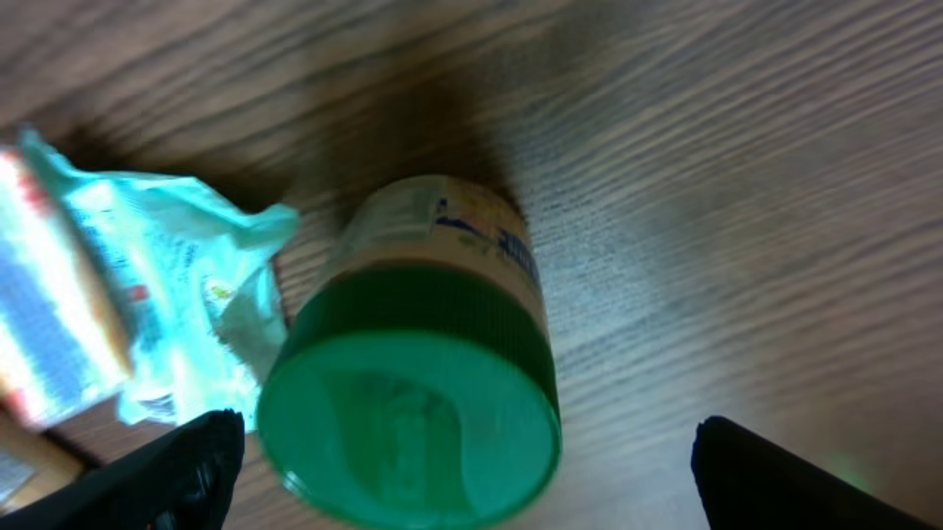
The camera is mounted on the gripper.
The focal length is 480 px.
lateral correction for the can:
left
